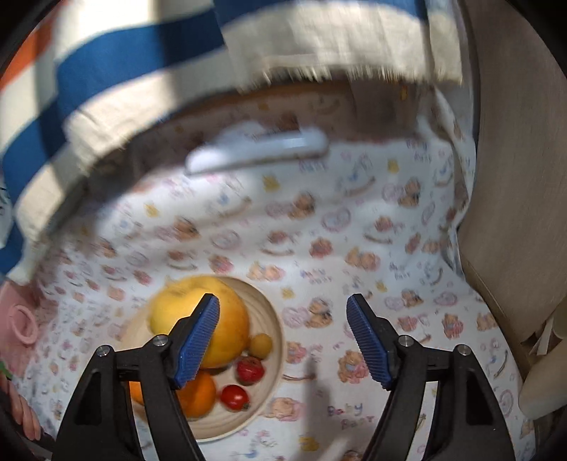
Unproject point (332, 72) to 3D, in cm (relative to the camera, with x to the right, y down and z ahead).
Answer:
(3.0, -10.3, 10.3)

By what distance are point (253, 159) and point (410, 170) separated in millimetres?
170

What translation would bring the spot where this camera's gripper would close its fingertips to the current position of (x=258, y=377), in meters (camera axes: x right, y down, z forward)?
(-0.022, 0.081, 0.028)

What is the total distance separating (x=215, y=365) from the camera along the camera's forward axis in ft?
0.496

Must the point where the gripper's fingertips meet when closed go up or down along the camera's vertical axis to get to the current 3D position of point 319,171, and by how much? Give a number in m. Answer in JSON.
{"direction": "up", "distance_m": 0.101}

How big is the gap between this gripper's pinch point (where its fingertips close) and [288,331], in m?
0.100

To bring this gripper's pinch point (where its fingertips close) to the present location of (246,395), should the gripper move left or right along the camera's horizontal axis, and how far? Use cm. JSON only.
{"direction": "left", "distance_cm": 3.2}

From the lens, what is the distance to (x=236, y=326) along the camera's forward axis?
0.529 feet

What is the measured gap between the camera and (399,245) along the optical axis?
0.848 feet

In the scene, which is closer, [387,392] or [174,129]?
[387,392]

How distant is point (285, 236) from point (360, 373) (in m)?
0.169

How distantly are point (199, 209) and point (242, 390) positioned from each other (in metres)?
0.175

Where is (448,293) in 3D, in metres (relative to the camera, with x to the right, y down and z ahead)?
(0.215, 0.071, 0.217)

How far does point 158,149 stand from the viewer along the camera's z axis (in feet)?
0.903

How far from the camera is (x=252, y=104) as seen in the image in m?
0.269

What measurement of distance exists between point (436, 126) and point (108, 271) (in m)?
0.518

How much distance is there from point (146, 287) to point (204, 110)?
28.2 cm

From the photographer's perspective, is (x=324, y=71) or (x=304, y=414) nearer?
(x=324, y=71)

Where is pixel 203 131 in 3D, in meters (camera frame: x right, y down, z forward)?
(-0.115, -0.155, 0.272)

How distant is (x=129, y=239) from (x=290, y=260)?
20.9 cm

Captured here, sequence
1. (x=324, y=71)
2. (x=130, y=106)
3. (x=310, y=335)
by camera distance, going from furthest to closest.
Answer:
(x=310, y=335), (x=130, y=106), (x=324, y=71)

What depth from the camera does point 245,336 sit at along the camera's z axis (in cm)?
17.0

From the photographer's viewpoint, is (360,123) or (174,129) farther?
(174,129)

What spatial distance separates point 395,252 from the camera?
0.266m

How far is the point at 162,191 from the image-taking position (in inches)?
7.86

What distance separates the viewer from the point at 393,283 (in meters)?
0.268

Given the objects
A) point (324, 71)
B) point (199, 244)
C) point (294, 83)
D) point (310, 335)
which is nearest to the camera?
point (324, 71)
